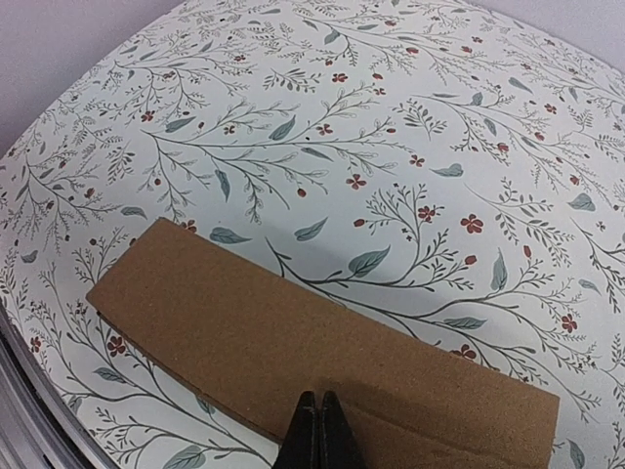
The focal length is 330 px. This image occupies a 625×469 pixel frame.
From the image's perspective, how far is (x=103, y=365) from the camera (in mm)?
193

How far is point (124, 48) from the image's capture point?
1.369 feet

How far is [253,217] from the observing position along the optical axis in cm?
24.2

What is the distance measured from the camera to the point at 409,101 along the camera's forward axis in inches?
11.52

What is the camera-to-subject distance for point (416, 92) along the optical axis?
0.980ft

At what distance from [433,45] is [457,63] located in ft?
0.148

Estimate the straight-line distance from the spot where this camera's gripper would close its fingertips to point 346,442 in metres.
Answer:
0.029

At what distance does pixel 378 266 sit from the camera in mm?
216

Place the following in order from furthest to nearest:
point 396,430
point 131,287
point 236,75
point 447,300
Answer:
point 236,75 → point 447,300 → point 131,287 → point 396,430

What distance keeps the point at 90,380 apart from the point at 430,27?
0.524 m

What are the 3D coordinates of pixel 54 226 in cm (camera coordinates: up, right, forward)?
(0.6, -25.3, 25.6)

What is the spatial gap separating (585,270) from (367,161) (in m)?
0.199

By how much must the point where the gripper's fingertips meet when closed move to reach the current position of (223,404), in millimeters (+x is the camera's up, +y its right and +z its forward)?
(-3, -31, 3)

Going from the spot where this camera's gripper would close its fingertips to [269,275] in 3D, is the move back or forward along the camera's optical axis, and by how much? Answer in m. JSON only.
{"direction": "forward", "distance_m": 0.027}

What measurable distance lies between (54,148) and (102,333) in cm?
26.7

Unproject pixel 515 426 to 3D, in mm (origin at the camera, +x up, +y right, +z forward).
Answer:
(-64, 67, 83)

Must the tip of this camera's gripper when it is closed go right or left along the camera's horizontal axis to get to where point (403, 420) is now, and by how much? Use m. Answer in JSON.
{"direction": "right", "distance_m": 0.027}

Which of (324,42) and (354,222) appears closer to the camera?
(354,222)

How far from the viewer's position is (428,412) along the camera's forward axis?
91 millimetres

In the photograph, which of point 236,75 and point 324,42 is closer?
point 236,75

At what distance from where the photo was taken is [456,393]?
0.093 meters

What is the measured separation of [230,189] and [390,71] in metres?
0.208

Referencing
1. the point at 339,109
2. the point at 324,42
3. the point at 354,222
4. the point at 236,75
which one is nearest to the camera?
the point at 354,222

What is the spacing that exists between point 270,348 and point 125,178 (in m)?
0.250

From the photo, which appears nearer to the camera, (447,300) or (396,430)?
(396,430)

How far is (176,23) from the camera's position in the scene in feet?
1.425

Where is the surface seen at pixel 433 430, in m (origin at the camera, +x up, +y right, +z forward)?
(-0.062, 0.037, 0.087)
